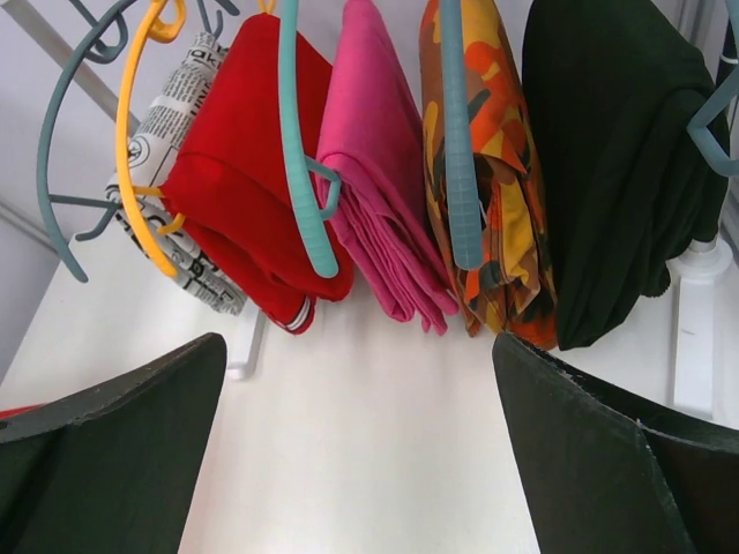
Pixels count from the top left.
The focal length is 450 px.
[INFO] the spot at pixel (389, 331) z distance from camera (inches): 22.3
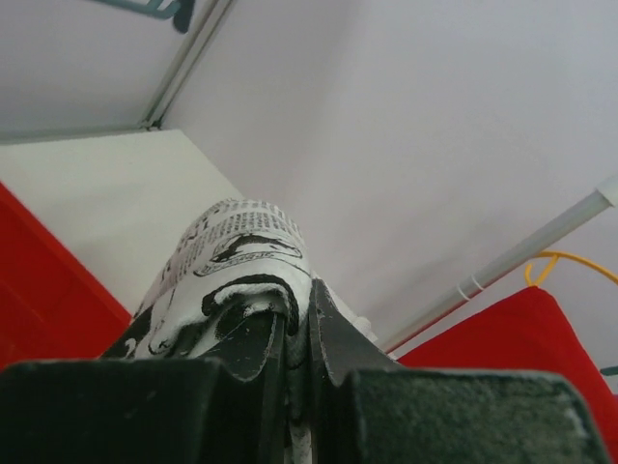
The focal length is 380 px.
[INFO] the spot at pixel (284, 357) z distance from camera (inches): 3.0
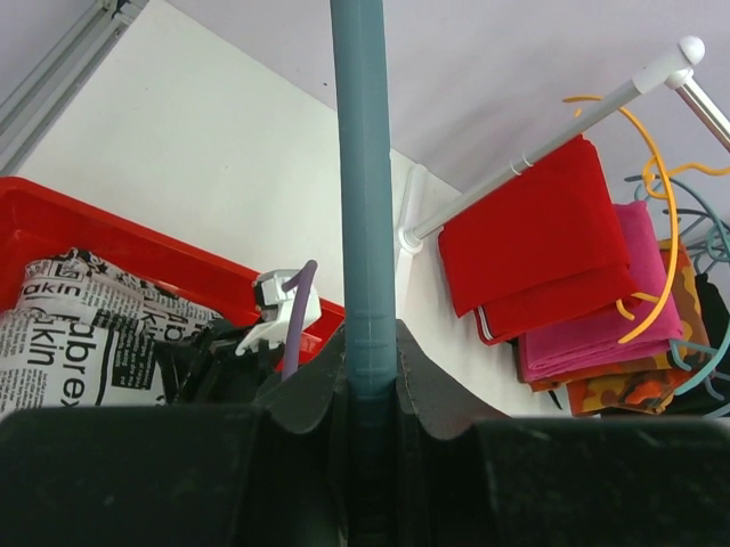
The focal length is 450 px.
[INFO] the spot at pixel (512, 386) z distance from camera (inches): 32.5
